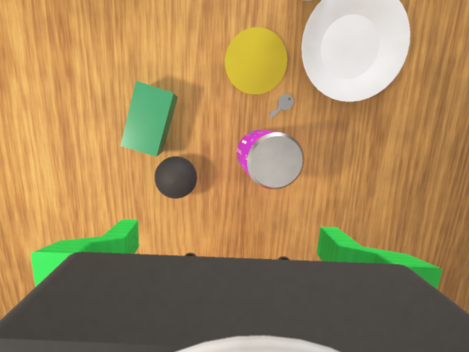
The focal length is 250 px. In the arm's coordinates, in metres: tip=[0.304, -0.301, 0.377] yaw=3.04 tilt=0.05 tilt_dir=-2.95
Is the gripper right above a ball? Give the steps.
Ball: at (176, 177)
Spot straight below the gripper: (211, 159)
Error right in the image ~ -0.053 m
Error up in the image ~ -0.019 m
Image right, in the arm's axes = (cos(yaw), sin(yaw)) = (cos(3.04), sin(3.04)) = (-0.995, 0.101)
Image up, in the arm's axes = (-sin(yaw), cos(yaw)) = (-0.101, -0.995)
Move = error right * image right + error up * image up = -0.053 * (-0.995, 0.101) + (-0.019) * (-0.101, -0.995) = (0.055, 0.014) m
New position = tip + move = (0.304, -0.301) + (0.055, 0.014) = (0.359, -0.287) m
Distance to move = sqrt(0.055**2 + 0.014**2) = 0.057 m
Lined up (within 0.02 m)? 0.057 >= 0.02, so no
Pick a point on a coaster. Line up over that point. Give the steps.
Coaster: at (255, 61)
Spot straight below the gripper: (211, 159)
Error right in the image ~ 0.062 m
Error up in the image ~ 0.156 m
Image right, in the arm's axes = (cos(yaw), sin(yaw)) = (cos(3.04), sin(3.04)) = (-0.995, 0.101)
Image up, in the arm's axes = (-sin(yaw), cos(yaw)) = (-0.101, -0.995)
Move = error right * image right + error up * image up = 0.062 * (-0.995, 0.101) + 0.156 * (-0.101, -0.995) = (-0.077, -0.149) m
New position = tip + move = (0.304, -0.301) + (-0.077, -0.149) = (0.227, -0.450) m
Distance to move = sqrt((-0.077)**2 + (-0.149)**2) = 0.168 m
Lined up to begin with (within 0.02 m)? 0.168 >= 0.02, so no
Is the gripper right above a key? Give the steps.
Key: at (283, 104)
Spot straight below the gripper: (211, 159)
Error right in the image ~ 0.112 m
Error up in the image ~ 0.094 m
Image right, in the arm's axes = (cos(yaw), sin(yaw)) = (cos(3.04), sin(3.04)) = (-0.995, 0.101)
Image up, in the arm's axes = (-sin(yaw), cos(yaw)) = (-0.101, -0.995)
Move = error right * image right + error up * image up = 0.112 * (-0.995, 0.101) + 0.094 * (-0.101, -0.995) = (-0.121, -0.082) m
New position = tip + move = (0.304, -0.301) + (-0.121, -0.082) = (0.183, -0.383) m
Distance to move = sqrt((-0.121)**2 + (-0.082)**2) = 0.146 m
Lined up (within 0.02 m)? 0.146 >= 0.02, so no
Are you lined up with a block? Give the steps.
Block: at (149, 119)
Spot straight below the gripper: (211, 159)
Error right in the image ~ -0.091 m
Error up in the image ~ 0.062 m
Image right, in the arm's axes = (cos(yaw), sin(yaw)) = (cos(3.04), sin(3.04)) = (-0.995, 0.101)
Image up, in the arm's axes = (-sin(yaw), cos(yaw)) = (-0.101, -0.995)
Move = error right * image right + error up * image up = -0.091 * (-0.995, 0.101) + 0.062 * (-0.101, -0.995) = (0.084, -0.071) m
New position = tip + move = (0.304, -0.301) + (0.084, -0.071) = (0.388, -0.372) m
Distance to move = sqrt(0.084**2 + (-0.071)**2) = 0.110 m
Lined up (within 0.02 m)? 0.110 >= 0.02, so no
